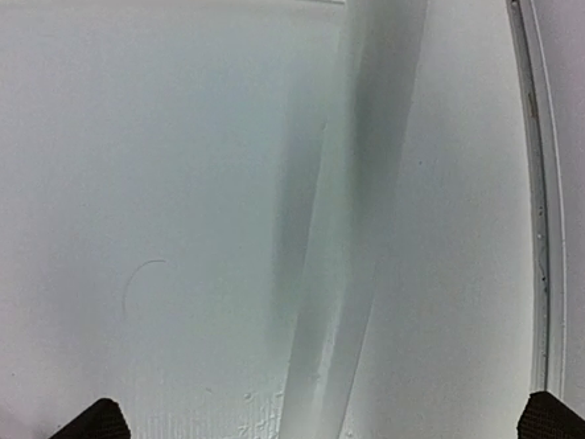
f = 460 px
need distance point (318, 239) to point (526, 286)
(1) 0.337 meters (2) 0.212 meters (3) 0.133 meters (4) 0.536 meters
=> (3) 0.133 meters
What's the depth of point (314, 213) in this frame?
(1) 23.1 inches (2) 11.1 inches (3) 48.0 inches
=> (2) 11.1 inches
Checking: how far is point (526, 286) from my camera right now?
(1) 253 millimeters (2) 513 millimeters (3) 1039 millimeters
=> (1) 253 millimeters
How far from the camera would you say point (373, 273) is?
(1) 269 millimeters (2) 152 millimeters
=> (1) 269 millimeters
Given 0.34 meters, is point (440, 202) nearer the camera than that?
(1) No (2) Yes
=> (2) Yes
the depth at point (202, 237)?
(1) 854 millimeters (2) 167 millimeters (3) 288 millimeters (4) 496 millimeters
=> (3) 288 millimeters
